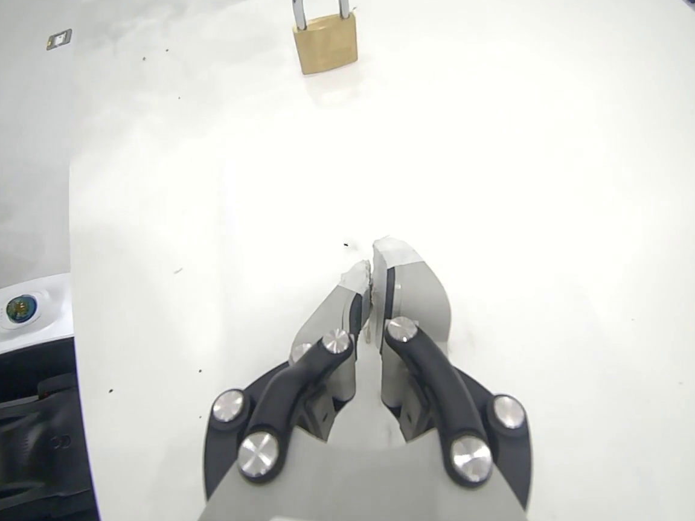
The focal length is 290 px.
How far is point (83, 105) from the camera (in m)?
0.225
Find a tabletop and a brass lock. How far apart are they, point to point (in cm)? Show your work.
Tabletop: pixel (508, 167), depth ≈ 18.6 cm
Brass lock: pixel (325, 38), depth ≈ 20.2 cm
Difference in the image plane ≈ 15.4 cm
Depth difference = 20.2 - 18.6 = 1.6 cm
Straight-line distance = sqrt(difference in the image plane^2 + depth difference^2) = sqrt(15.4^2 + 1.6^2) = 15.5 cm
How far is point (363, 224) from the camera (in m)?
0.172
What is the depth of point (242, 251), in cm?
17.1
